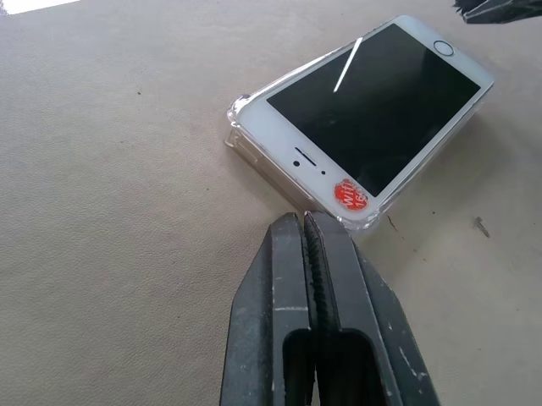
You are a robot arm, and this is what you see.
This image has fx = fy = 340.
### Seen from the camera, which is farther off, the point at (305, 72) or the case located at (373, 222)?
The point at (305, 72).

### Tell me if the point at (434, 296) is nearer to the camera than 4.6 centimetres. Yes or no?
No.

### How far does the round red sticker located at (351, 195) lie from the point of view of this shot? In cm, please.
About 11.0 centimetres.

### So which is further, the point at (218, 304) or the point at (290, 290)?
The point at (218, 304).

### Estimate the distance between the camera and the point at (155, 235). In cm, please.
About 9.5 centimetres.

